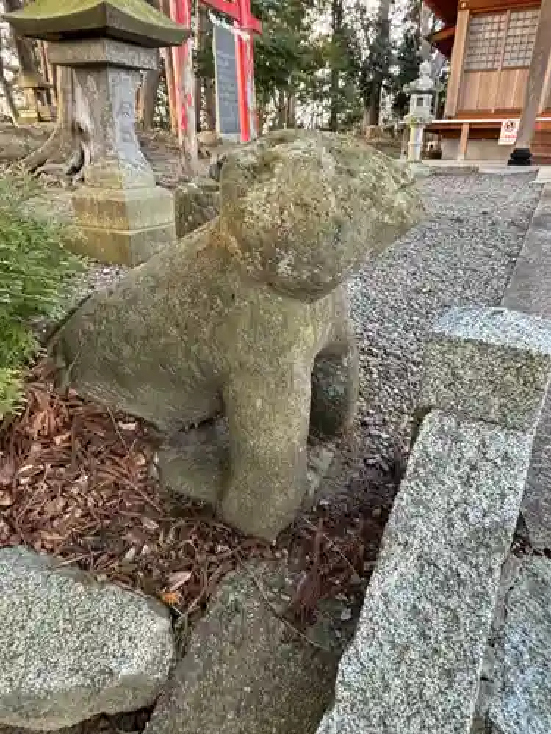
From the lens, the stone komainu statue is about 123 cm away.
In camera coordinates, the carved stone pedestal at column 115, row 153 has a depth of 240 cm.
The camera's distance to the surface at column 260, row 237 comes out to 112 cm.
By my estimate, the surface at column 113, row 323 is 137 cm from the camera.
